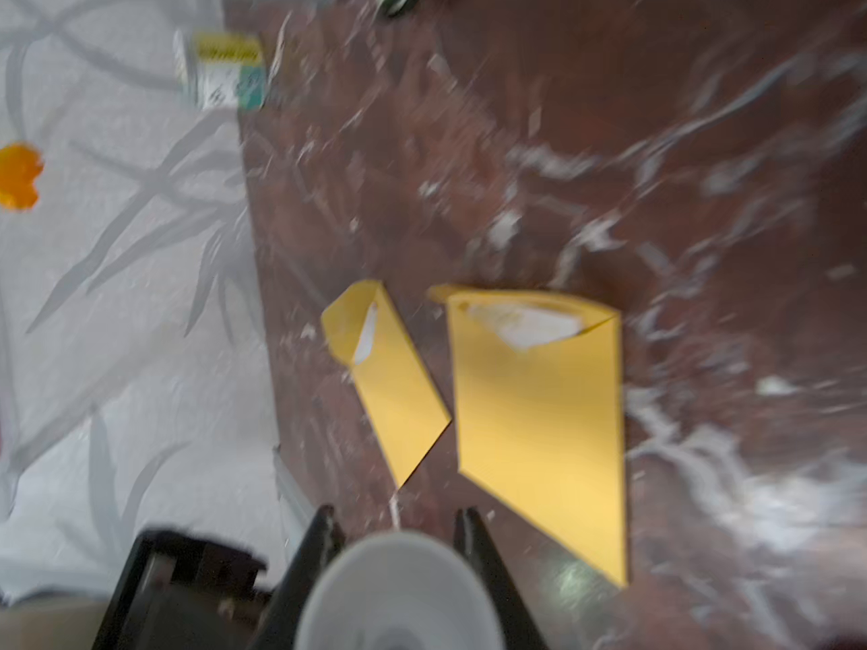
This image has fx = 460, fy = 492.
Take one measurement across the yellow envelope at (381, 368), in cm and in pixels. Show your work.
Physical size ≈ 12.9 cm
Edge pixels: (344, 292), (424, 454)
Size in pixels = √((424 - 344)² + (454 - 292)²) = 181 px
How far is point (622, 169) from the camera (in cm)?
16.9
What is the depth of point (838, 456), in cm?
12.6
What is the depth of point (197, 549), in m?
0.189
